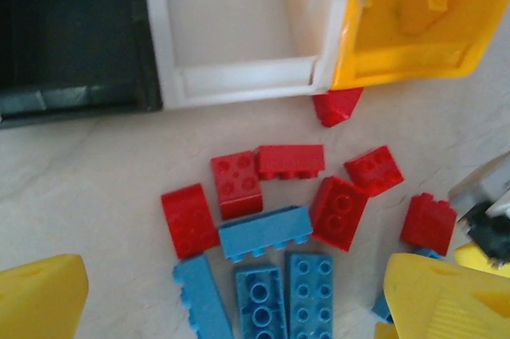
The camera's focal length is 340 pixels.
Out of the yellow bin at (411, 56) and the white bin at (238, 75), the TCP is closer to the white bin.
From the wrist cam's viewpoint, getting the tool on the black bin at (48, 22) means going up.
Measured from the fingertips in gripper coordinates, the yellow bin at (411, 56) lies 13.1 cm right, 2.1 cm up and 18.3 cm forward.
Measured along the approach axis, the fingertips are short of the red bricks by 14.5 cm.
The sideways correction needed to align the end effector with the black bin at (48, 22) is 14.7 cm left.
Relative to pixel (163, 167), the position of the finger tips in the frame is lower.
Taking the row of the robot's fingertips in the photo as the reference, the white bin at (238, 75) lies above it.
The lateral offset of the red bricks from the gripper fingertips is 4.1 cm right.
